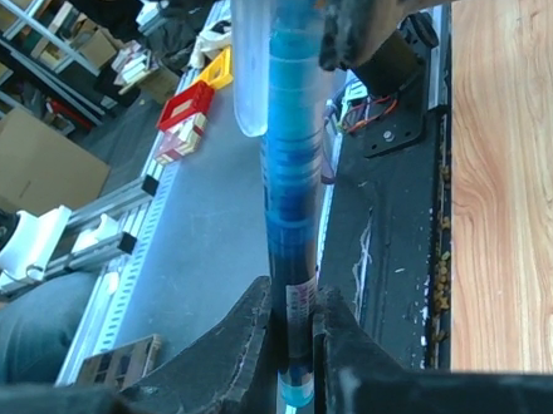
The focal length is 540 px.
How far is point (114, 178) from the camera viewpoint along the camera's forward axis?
3685 millimetres

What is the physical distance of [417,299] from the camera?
42.0 centimetres

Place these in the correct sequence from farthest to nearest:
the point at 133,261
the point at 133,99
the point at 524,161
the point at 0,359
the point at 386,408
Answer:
the point at 133,99 > the point at 0,359 > the point at 133,261 > the point at 524,161 > the point at 386,408

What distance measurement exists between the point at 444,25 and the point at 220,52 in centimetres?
50.8

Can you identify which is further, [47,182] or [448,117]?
[47,182]

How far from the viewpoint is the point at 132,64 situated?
3.594 meters

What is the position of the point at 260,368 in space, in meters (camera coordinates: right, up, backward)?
(-0.002, -0.027, -0.090)

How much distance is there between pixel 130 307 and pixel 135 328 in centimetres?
4.6

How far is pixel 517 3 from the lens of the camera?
1.743 feet

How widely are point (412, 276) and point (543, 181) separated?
0.126m

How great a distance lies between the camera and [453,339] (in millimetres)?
379

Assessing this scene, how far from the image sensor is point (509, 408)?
0.103ft

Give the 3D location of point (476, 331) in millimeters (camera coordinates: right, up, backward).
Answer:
(143, -89, -369)

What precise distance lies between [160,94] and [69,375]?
10.102 ft

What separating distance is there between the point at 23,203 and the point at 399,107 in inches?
127.67

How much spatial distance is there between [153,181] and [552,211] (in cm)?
65.8

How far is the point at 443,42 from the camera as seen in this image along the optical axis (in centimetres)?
58.4

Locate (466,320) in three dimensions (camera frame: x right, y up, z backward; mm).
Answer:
(139, -83, -380)

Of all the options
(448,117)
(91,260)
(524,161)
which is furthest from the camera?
(91,260)

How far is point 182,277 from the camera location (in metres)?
0.686

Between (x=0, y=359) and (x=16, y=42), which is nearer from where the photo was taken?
(x=0, y=359)

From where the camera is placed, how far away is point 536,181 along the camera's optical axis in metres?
0.402
